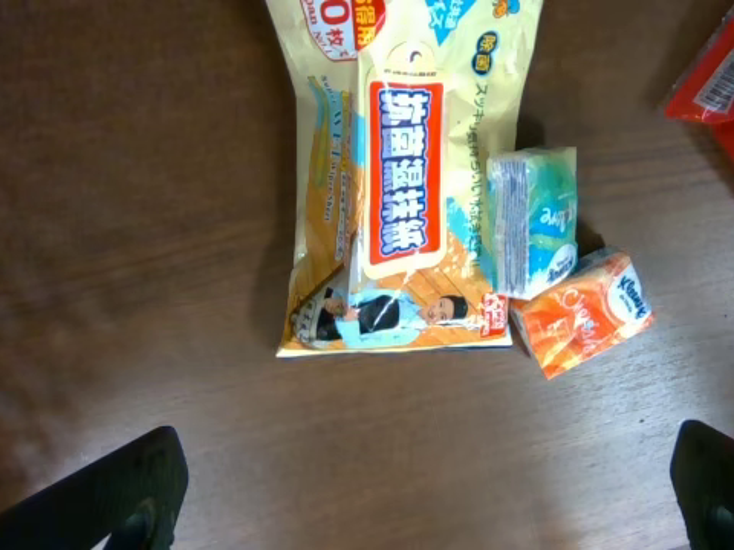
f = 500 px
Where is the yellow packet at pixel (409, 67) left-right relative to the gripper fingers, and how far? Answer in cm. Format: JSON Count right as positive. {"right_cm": -1.0}
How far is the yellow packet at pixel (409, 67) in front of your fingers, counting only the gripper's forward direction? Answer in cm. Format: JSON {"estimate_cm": 16.1}
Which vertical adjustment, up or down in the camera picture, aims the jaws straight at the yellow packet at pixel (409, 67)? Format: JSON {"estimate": "up"}
